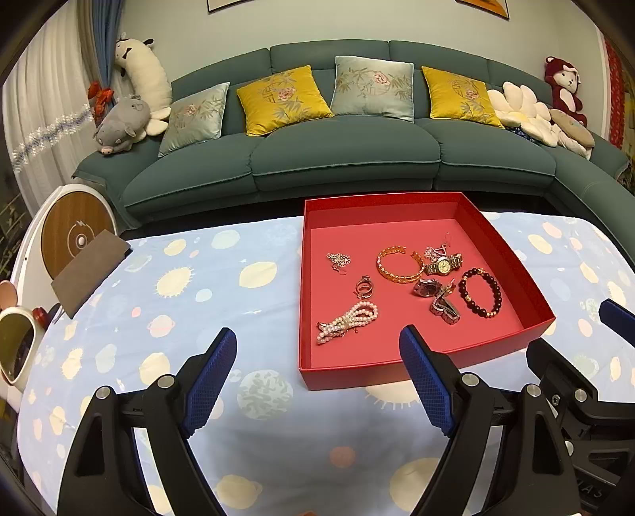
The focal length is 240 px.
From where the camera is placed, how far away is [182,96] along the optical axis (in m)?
1.140

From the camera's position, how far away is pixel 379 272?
0.927ft

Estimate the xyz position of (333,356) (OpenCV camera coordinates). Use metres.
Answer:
(0.014, 0.081, 0.213)

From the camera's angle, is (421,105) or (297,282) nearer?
(297,282)

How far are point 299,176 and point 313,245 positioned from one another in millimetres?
575

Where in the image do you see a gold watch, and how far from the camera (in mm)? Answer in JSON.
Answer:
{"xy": [443, 266], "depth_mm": 266}

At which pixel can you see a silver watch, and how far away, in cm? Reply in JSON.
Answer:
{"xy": [437, 303], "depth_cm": 23.3}

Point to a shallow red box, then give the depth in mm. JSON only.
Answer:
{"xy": [496, 341], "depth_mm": 151}

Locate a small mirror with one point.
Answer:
[16,349]

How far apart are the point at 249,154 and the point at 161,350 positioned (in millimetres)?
800

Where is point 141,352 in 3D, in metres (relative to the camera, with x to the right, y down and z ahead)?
(-0.215, 0.104, 0.228)

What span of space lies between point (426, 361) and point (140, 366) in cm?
29.3

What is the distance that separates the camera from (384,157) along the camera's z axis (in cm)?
77.3

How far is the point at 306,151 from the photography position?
79.6cm

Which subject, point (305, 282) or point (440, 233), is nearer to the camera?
point (305, 282)

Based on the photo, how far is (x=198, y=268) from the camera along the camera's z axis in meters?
0.330

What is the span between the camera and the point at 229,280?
0.305 meters

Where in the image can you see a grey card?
[91,274]

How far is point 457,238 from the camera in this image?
1.027 ft

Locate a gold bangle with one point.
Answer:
(399, 265)

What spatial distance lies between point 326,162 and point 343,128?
0.209 meters

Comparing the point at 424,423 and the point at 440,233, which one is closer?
the point at 424,423

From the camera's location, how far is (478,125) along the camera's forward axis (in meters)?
0.842
